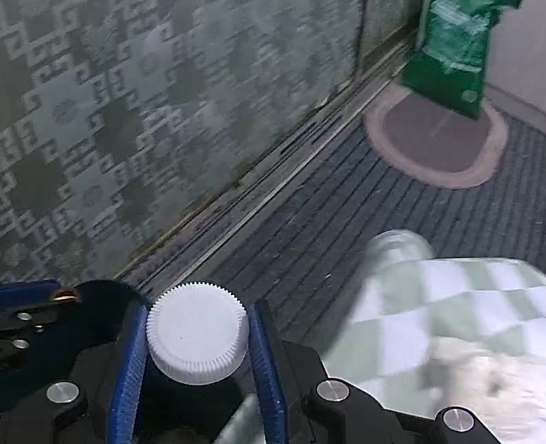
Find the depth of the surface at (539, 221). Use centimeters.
It's 90.8 cm away.

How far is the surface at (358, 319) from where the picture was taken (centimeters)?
Roughly 20.1 cm.

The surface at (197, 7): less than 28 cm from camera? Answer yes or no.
No

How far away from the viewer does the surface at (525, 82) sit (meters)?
Maybe 1.115 m.

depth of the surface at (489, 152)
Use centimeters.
106.3 cm.

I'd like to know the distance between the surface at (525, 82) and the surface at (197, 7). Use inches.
Approximately 44.8 in.

